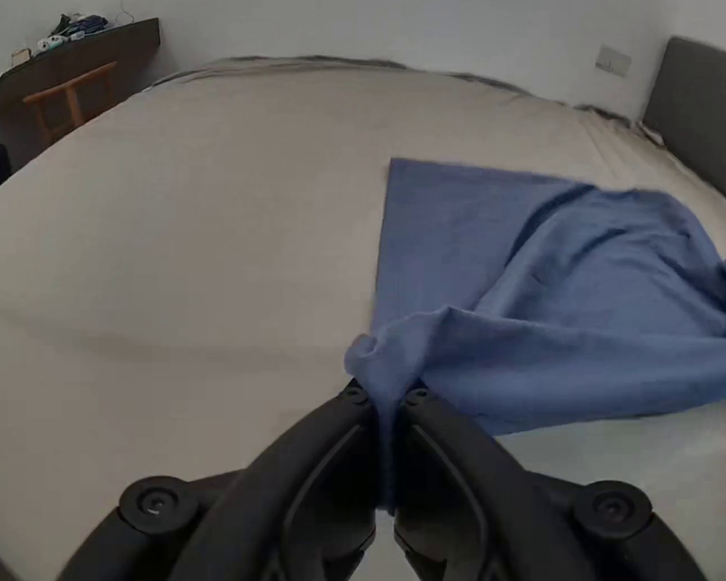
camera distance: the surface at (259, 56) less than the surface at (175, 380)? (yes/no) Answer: No
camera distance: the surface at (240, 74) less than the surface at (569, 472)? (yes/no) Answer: No
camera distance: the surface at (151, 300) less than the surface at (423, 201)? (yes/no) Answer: Yes
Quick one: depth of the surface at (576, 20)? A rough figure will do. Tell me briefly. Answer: The surface at (576, 20) lies at roughly 0.73 m from the camera.
